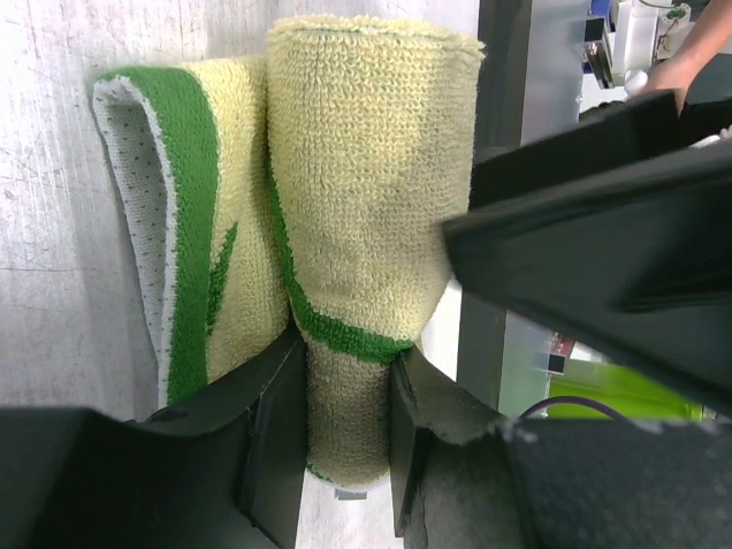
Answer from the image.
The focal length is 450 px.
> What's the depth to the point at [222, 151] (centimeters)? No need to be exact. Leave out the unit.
10
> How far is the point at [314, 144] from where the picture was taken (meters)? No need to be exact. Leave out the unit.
0.10
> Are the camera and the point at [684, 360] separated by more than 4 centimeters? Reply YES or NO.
YES
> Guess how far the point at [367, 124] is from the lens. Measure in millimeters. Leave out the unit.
97
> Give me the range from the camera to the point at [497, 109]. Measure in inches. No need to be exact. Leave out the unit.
13
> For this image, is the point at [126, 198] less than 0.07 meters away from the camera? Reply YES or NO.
NO
